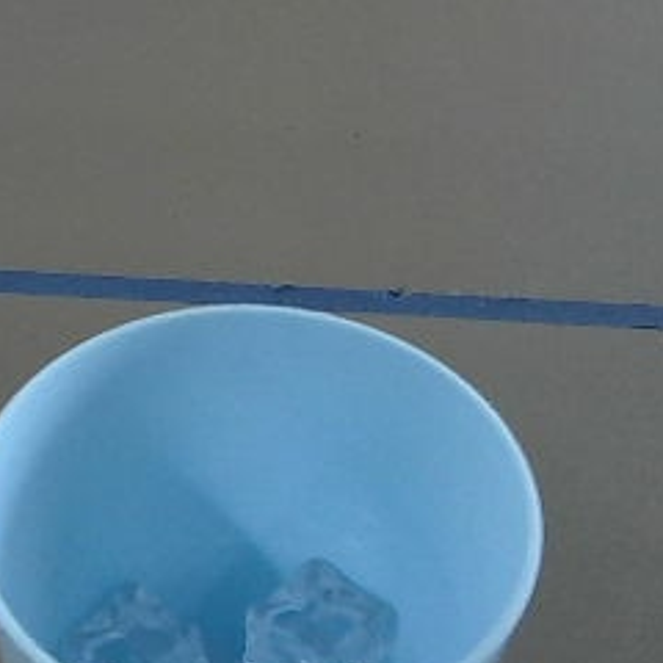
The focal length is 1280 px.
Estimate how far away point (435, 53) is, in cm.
44.7
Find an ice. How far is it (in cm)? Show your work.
Position in the image: (324, 631)
Edges: (247, 638), (391, 644)
Size in the image = √((391 - 247)² + (644 - 638)²) = 144 px
Physical size ≈ 2.4 cm
Depth = focal length × physical size / size in the image = 1280 × 2.4 / 144 = 21.3 cm
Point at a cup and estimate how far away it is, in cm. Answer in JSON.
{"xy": [194, 451], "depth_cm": 21.3}
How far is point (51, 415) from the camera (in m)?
0.190
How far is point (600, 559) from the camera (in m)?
0.276
